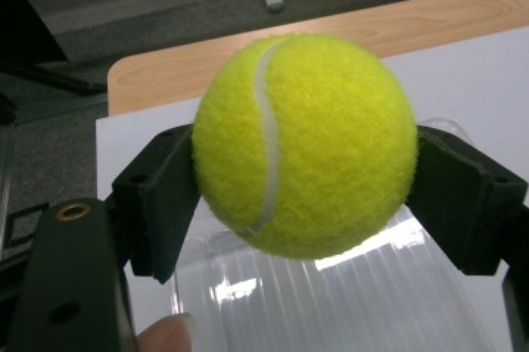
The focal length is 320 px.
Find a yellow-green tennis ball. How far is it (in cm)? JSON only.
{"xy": [304, 128], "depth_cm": 7.9}
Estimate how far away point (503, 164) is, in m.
0.24
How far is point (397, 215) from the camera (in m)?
0.23
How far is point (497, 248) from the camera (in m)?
0.08
